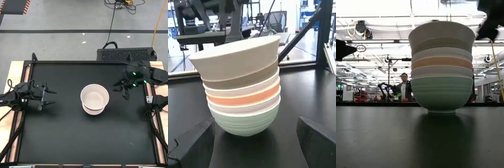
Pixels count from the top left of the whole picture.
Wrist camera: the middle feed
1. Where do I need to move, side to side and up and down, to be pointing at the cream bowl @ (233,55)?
0.8 in to the left and 1.1 in up
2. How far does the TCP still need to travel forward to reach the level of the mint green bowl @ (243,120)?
~6.2 in
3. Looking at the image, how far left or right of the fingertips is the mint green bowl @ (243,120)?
0.3 in to the left
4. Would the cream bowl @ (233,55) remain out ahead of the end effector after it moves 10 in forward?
no
